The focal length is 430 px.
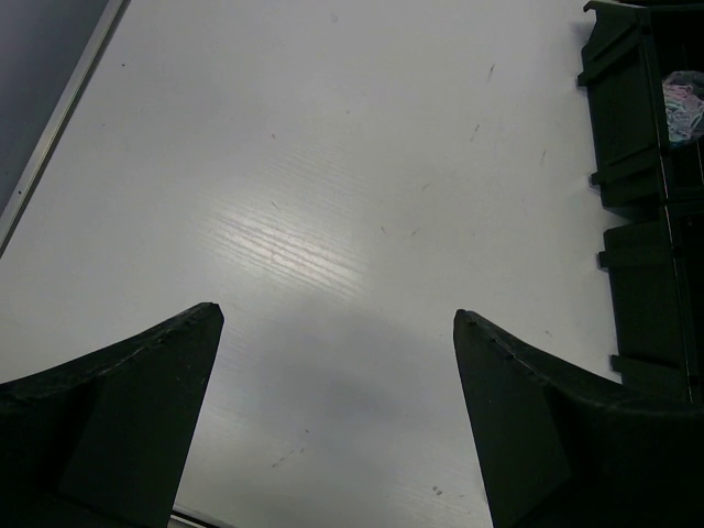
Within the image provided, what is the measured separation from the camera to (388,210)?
1.178 ft

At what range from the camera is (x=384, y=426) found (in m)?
0.349

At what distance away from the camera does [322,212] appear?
1.161ft

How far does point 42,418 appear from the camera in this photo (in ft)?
0.216

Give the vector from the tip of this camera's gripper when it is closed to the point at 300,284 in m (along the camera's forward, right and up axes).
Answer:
(0.200, -0.035, 0.003)

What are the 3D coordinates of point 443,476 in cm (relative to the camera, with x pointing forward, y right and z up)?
(35.1, 7.5, -17.1)

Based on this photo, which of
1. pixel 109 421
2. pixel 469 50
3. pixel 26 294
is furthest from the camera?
pixel 469 50

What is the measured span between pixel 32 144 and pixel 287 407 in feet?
0.961

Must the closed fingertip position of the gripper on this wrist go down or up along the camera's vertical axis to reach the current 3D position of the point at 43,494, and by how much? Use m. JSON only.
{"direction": "down", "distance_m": 0.020}

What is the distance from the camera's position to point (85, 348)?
1.086 feet

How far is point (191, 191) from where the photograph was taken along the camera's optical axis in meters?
0.345

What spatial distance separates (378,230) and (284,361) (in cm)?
13.1

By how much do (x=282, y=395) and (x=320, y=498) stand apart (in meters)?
0.088

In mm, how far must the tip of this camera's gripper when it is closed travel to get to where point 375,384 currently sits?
217

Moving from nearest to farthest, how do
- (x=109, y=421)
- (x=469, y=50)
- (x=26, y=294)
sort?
1. (x=109, y=421)
2. (x=26, y=294)
3. (x=469, y=50)

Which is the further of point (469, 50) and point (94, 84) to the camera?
point (469, 50)

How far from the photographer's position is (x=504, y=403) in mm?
100

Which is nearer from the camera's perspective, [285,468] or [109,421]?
[109,421]

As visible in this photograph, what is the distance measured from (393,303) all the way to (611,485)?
294mm

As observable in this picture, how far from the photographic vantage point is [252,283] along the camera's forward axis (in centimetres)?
34.5

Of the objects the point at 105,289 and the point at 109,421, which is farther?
the point at 105,289

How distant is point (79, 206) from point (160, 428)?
298 mm

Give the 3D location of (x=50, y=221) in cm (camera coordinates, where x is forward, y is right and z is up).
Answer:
(33.4, -23.6, 3.6)

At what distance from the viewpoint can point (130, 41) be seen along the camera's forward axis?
34.8cm

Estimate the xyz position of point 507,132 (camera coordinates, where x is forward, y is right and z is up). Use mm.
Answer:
(373, 135, 117)

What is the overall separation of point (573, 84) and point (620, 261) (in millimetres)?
164

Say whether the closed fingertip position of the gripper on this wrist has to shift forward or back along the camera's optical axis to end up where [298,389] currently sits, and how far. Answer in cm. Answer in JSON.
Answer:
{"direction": "forward", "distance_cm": 19.5}
